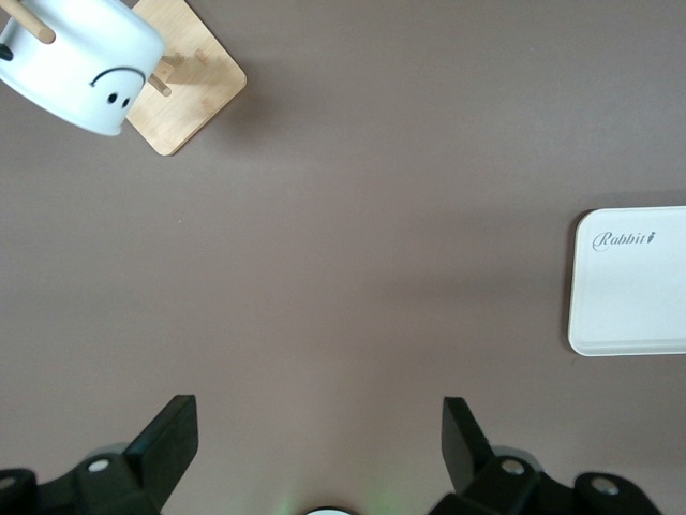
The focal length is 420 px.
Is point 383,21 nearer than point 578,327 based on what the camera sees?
Yes

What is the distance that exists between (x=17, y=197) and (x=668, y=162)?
0.917m

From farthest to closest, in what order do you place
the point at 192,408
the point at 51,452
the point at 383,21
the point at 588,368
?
the point at 51,452
the point at 588,368
the point at 383,21
the point at 192,408

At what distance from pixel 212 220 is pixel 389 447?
44.8 centimetres

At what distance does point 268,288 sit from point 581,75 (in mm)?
518

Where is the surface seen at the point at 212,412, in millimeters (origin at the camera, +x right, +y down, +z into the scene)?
(-212, 239, 656)

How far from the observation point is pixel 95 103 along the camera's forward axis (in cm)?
30.4

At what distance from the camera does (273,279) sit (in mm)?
610

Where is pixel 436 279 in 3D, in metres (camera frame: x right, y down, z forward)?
(0.132, 0.025, 0.607)

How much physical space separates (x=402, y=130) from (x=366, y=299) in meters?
0.245

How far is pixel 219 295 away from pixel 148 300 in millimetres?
108

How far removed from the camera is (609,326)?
61.5 cm

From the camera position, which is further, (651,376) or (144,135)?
(651,376)

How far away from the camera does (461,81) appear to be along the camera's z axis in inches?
21.69

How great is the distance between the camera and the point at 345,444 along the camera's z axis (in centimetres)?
66.4

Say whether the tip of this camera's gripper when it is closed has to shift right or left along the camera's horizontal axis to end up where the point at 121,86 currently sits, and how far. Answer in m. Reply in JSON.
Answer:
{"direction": "left", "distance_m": 0.159}

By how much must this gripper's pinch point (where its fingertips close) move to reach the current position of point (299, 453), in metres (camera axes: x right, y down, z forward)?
(-0.065, 0.247, 0.505)

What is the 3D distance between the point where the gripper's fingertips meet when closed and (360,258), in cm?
44.4

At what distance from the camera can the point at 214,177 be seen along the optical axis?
0.582m

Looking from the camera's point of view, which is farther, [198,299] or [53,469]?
[53,469]

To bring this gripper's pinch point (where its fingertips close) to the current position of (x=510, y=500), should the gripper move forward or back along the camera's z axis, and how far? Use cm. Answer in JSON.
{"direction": "back", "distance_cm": 7.2}

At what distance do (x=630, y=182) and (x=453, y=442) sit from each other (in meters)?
0.595

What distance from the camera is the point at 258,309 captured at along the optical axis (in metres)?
0.620

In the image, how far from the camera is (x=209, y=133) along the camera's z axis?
1.869 feet

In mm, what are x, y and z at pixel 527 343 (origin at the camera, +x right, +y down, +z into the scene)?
(274, 124, 626)

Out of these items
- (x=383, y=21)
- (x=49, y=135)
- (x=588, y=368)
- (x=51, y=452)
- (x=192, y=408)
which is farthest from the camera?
(x=51, y=452)

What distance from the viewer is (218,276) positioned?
0.611 meters
